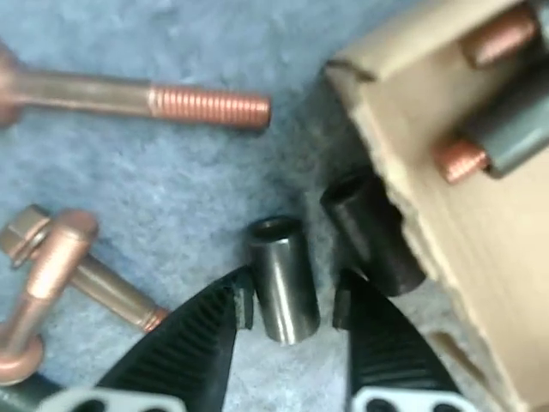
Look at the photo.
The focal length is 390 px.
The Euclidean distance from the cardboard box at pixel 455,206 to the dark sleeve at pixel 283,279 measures six centimetres.
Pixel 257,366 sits fourteen centimetres from the camera.
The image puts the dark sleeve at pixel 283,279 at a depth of eleven centimetres.
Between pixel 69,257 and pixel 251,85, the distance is six centimetres.
